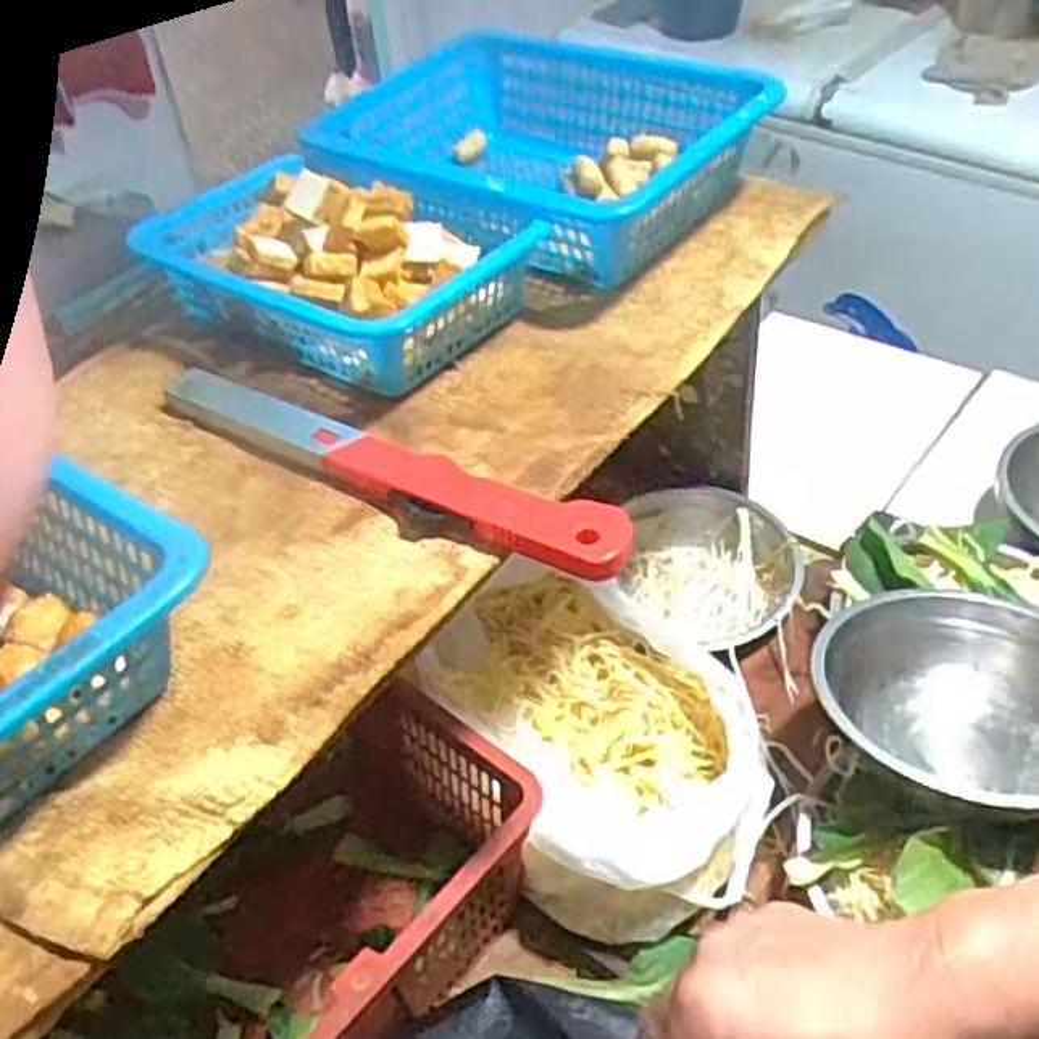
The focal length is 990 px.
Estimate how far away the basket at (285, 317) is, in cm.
61.4
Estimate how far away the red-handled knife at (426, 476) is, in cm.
50.1
